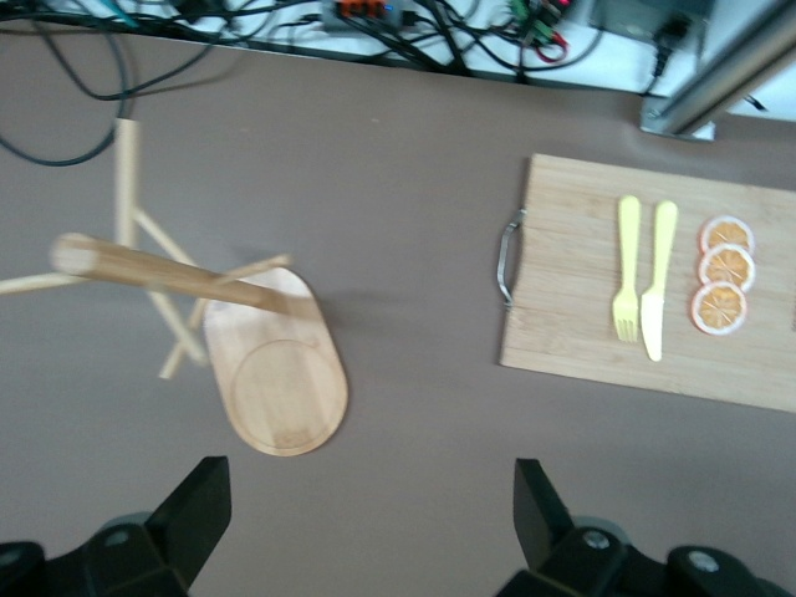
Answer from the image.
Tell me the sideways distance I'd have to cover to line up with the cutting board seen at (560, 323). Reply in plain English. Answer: For the cutting board seen at (560, 323): 181 mm to the right.
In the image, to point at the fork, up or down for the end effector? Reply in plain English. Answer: Shift up, then it points at the fork.
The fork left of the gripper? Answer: No
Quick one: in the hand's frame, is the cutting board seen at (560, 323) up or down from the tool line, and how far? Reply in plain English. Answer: 9 mm up in the tool frame.
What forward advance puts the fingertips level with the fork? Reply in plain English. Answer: It's 355 mm.
